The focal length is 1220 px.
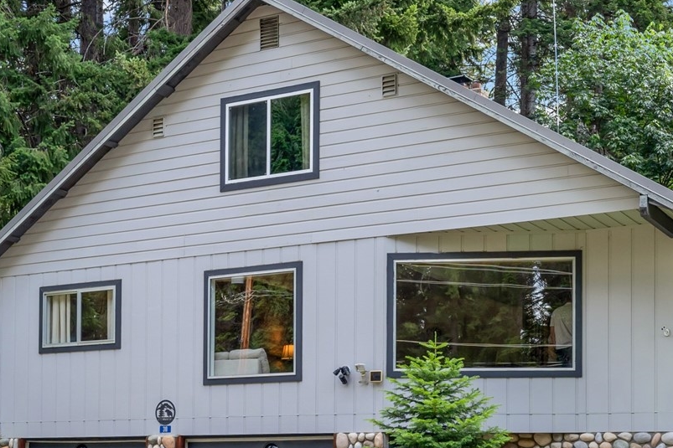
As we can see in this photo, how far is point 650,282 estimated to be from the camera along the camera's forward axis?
12.6 metres

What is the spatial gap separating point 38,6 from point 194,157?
1310cm

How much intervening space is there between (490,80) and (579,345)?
80.0ft

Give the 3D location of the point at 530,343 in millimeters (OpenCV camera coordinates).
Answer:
(2065, 1280, 13106)

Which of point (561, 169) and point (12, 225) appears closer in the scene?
point (561, 169)

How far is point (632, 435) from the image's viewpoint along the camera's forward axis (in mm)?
12459

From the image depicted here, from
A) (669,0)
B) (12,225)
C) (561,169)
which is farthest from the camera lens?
(669,0)

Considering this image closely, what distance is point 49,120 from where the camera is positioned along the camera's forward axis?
933 inches

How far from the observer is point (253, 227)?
568 inches

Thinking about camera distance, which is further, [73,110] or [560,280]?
[73,110]

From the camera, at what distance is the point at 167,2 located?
80.3 ft

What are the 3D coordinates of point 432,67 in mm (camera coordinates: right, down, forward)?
(2206, -3597, 28066)

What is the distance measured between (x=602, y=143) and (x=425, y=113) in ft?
45.0

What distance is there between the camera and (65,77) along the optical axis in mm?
23886

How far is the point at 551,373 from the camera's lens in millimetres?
12902

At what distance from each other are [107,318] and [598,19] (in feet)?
53.7

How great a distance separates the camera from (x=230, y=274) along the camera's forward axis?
1453 centimetres

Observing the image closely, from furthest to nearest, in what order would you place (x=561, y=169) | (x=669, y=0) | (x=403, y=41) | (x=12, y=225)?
1. (x=669, y=0)
2. (x=403, y=41)
3. (x=12, y=225)
4. (x=561, y=169)

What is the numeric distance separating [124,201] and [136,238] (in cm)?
52

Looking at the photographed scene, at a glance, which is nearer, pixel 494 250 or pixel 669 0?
pixel 494 250

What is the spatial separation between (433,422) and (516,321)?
1507 mm

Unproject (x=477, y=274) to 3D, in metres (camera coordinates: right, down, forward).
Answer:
(1.53, 0.55, 13.34)

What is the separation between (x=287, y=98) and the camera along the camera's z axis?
14418 mm
